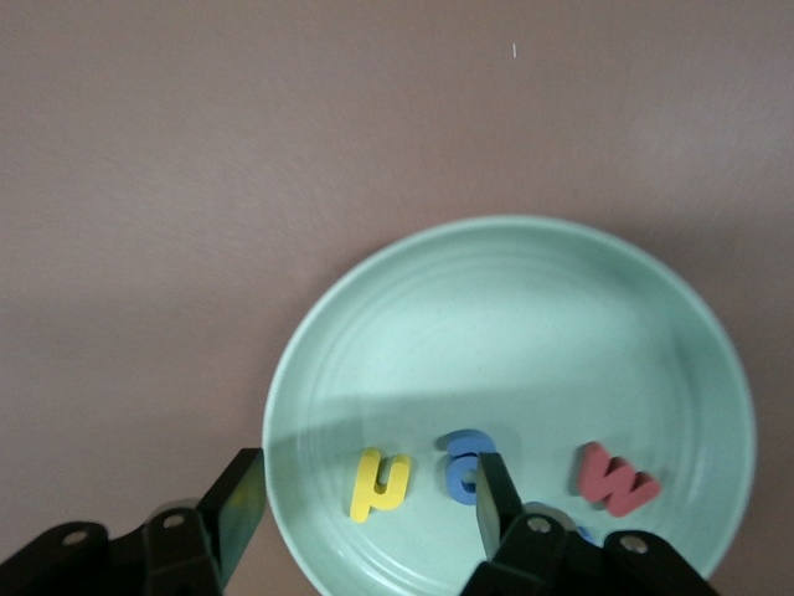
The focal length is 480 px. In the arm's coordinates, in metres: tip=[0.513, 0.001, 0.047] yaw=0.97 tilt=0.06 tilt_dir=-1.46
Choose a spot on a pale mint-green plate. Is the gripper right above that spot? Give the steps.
Pale mint-green plate: at (539, 334)
Spot straight below the gripper: (383, 423)
Offset right in the image: about 0.069 m
Offset up in the image: about 0.040 m
Image right, in the arm's axes = (cos(yaw), sin(yaw)) = (cos(0.97), sin(0.97)) = (0.565, 0.825)
Image up, in the arm's axes = (-sin(yaw), cos(yaw)) = (-0.825, 0.565)
Move = offset right * image right + offset up * image up = 0.069 * (0.565, 0.825) + 0.040 * (-0.825, 0.565) = (0.006, 0.080) m
Goal = tip + move = (0.513, 0.001) + (0.006, 0.080) = (0.519, 0.081) m
Length of the move = sqrt(0.006^2 + 0.080^2) = 0.080 m
Lined up (within 0.02 m)? 0.080 >= 0.02, so no
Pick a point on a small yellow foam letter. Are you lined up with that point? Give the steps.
Small yellow foam letter: at (370, 493)
Spot straight below the gripper: (383, 423)
Offset right in the image: about -0.007 m
Offset up in the image: about -0.031 m
Image right, in the arm's axes = (cos(yaw), sin(yaw)) = (cos(0.97), sin(0.97)) = (0.565, 0.825)
Image up, in the arm's axes = (-sin(yaw), cos(yaw)) = (-0.825, 0.565)
Move = offset right * image right + offset up * image up = -0.007 * (0.565, 0.825) + (-0.031) * (-0.825, 0.565) = (0.022, -0.023) m
Goal = tip + move = (0.513, 0.001) + (0.022, -0.023) = (0.535, -0.022) m
Length of the move = sqrt(0.022^2 + (-0.023)^2) = 0.032 m
Lined up (within 0.02 m)? 0.032 >= 0.02, so no
